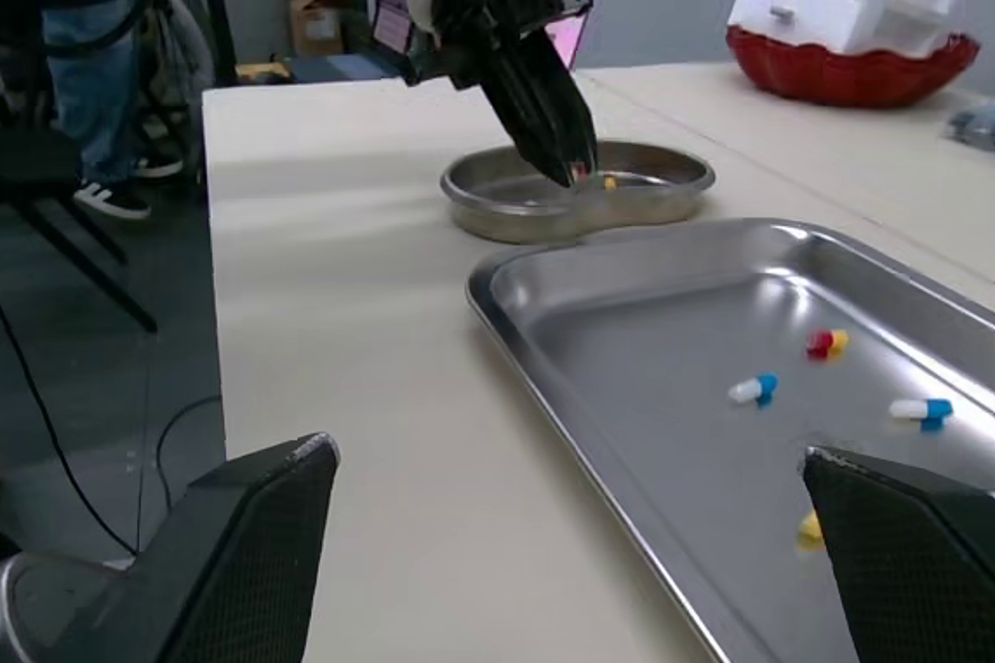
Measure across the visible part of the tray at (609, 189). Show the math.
Real span: about 16.0 cm
Edge pixels: (452, 199), (712, 184)
Span in the image = sqrt((712 - 452)^2 + (199 - 184)^2) = 260 px
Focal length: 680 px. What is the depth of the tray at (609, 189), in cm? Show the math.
Distance from the camera = focal length * real span / span in the image = 680 * 16.0 / 260 = 41.8 cm
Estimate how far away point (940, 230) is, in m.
0.45
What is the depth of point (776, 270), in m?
0.37
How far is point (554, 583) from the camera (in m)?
0.20
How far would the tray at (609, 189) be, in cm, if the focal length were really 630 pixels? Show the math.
Distance from the camera = focal length * real span / span in the image = 630 * 16.0 / 260 = 38.8 cm
